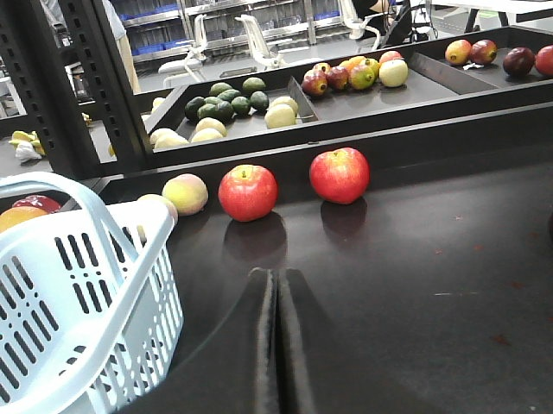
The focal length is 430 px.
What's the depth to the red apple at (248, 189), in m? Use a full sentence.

From the lens, the red apple at (248, 189) is about 0.674 metres away.

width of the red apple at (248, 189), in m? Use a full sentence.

The span of the red apple at (248, 189) from edge to edge is 0.096 metres.

